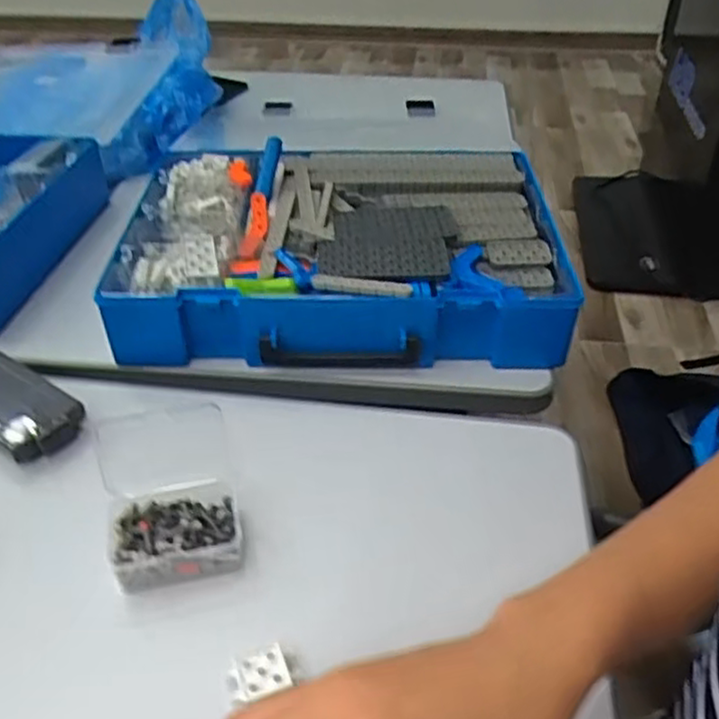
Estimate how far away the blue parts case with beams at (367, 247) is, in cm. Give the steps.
Edge pixels: (94, 293), (583, 293)
Physical size: about 43.3 cm
Apparent size = 583 - 94 = 489 px
Focal length: about 720 px
Depth = focal length * physical size / apparent size = 720 * 43.3 / 489 = 63.8 cm
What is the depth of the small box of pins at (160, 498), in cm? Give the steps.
Edge pixels: (150, 411), (179, 582)
Physical size: about 10.9 cm
Apparent size = sqrt((179 - 150)^2 + (582 - 411)^2) = 173 px
Depth = focal length * physical size / apparent size = 720 * 10.9 / 173 = 45.4 cm
